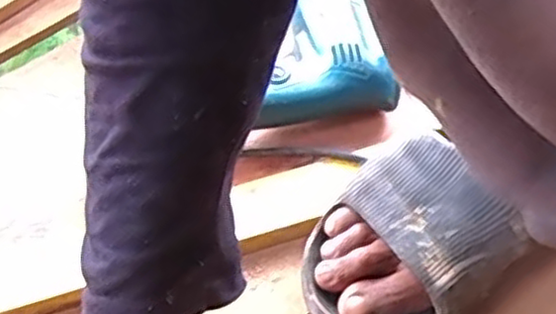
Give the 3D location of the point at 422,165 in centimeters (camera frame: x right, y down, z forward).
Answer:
(9.3, 0.6, 46.5)

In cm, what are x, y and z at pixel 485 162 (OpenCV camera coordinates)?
(10.5, 0.4, 37.3)

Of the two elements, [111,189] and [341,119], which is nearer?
[111,189]

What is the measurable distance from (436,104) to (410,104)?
0.739ft

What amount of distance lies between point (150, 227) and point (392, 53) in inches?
5.09

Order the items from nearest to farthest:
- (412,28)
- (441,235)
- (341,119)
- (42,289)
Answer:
1. (412,28)
2. (441,235)
3. (42,289)
4. (341,119)

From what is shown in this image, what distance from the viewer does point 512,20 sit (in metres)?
0.255

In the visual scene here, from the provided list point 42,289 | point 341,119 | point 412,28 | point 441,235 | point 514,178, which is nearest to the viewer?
point 412,28

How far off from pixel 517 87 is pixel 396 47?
5.3 cm

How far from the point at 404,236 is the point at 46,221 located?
0.261m

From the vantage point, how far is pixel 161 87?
29.7 cm

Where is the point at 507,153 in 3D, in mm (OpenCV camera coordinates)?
(115, -1, 370)

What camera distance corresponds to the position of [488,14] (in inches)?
9.90

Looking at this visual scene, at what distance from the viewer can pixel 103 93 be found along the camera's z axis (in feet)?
0.997

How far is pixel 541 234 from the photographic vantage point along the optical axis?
1.411ft

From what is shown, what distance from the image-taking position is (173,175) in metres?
0.300

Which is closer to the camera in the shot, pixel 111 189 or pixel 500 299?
pixel 111 189

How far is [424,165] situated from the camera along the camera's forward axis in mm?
464

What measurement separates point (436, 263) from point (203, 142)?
19.5cm

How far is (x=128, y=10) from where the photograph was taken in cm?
29.3

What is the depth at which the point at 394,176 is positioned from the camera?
468mm

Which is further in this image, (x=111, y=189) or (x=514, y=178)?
(x=514, y=178)

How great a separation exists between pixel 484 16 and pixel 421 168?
220 mm
